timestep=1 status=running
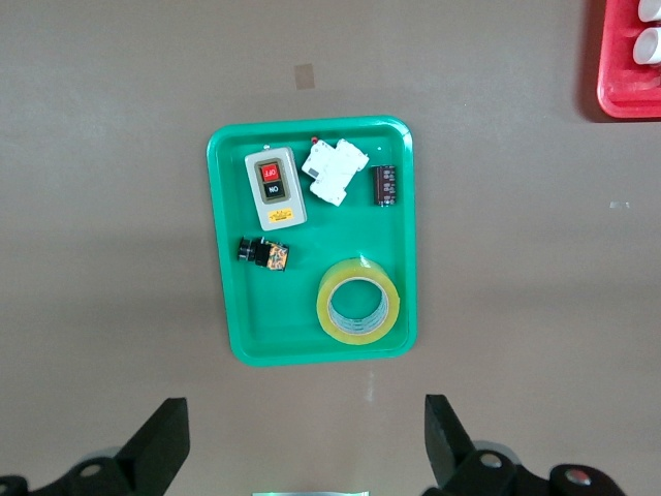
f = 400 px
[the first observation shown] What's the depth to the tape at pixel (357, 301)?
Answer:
Approximately 59cm.
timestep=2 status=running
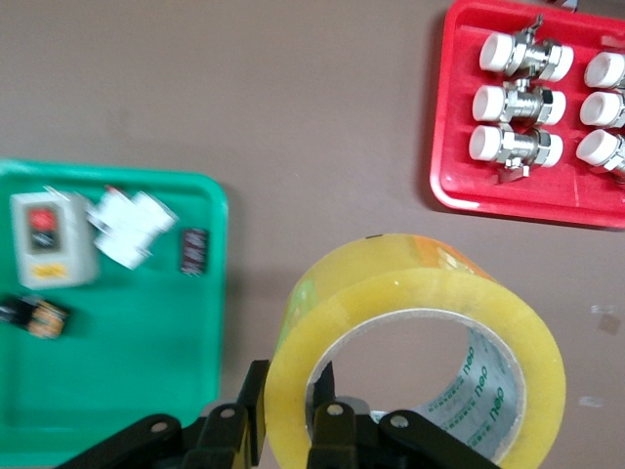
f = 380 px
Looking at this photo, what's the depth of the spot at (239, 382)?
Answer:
Its depth is about 46cm.
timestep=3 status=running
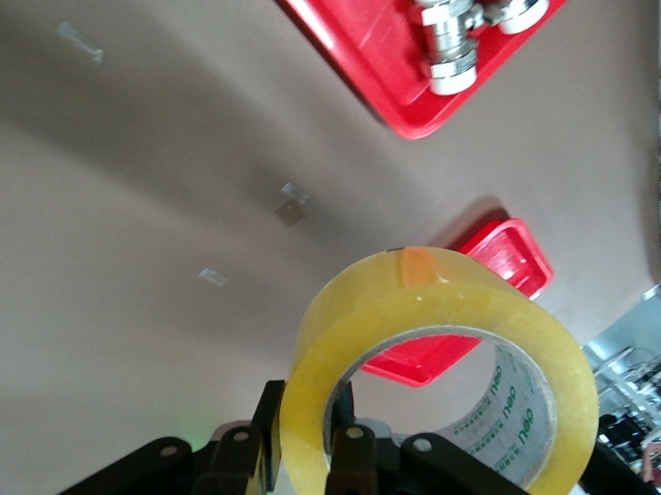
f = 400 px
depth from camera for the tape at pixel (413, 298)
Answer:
The tape at pixel (413, 298) sits about 12cm away.
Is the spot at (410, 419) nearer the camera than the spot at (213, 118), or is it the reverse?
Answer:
Going with the spot at (213, 118).
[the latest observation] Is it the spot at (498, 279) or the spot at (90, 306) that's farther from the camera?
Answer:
The spot at (90, 306), I'd say.
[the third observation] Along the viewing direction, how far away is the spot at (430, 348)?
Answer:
75cm.
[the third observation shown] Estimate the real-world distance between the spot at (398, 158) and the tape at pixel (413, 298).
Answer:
Roughly 34cm.
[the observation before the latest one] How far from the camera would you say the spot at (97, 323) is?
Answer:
44cm from the camera.
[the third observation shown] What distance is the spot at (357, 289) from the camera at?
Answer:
It's about 14cm away.
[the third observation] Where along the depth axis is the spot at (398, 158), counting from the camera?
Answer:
Its depth is about 44cm.
